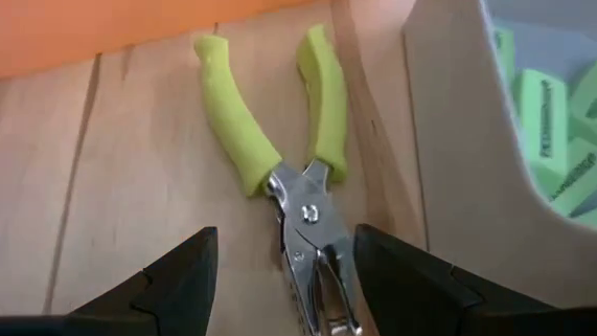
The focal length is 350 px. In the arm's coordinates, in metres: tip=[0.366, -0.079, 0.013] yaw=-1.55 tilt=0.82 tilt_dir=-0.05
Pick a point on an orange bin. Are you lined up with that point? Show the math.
Orange bin: pixel (5, 37)
Spot straight below the gripper: (286, 260)
Gap right in the picture ≈ -0.114 m
Gap up in the picture ≈ 0.083 m
Picture right, in the arm's axes = (cos(yaw), sin(yaw)) = (cos(-1.55), sin(-1.55)) = (0.021, -1.000)
Picture up, in the arm's axes = (-sin(yaw), cos(yaw)) = (1.000, 0.021)
Move = gap right * picture right + gap up * picture up = -0.114 * (0.021, -1.000) + 0.083 * (1.000, 0.021) = (0.081, 0.116) m
New position = tip + move = (0.366, -0.079) + (0.081, 0.116) = (0.447, 0.037) m
Length of the move = sqrt(0.081^2 + 0.116^2) = 0.141 m
Lined up (within 0.02 m)? 0.141 >= 0.02, so no
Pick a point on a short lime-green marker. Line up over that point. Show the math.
Short lime-green marker: pixel (577, 103)
Spot straight below the gripper: (286, 260)
Gap right in the picture ≈ 0.147 m
Gap up in the picture ≈ 0.080 m
Picture right, in the arm's axes = (cos(yaw), sin(yaw)) = (cos(-1.55), sin(-1.55)) = (0.021, -1.000)
Picture up, in the arm's axes = (-sin(yaw), cos(yaw)) = (1.000, 0.021)
Move = gap right * picture right + gap up * picture up = 0.147 * (0.021, -1.000) + 0.080 * (1.000, 0.021) = (0.083, -0.145) m
New position = tip + move = (0.366, -0.079) + (0.083, -0.145) = (0.449, -0.224) m
Length of the move = sqrt(0.083^2 + (-0.145)^2) = 0.167 m
Lined up before moving (within 0.02 m)? 0.167 >= 0.02, so no
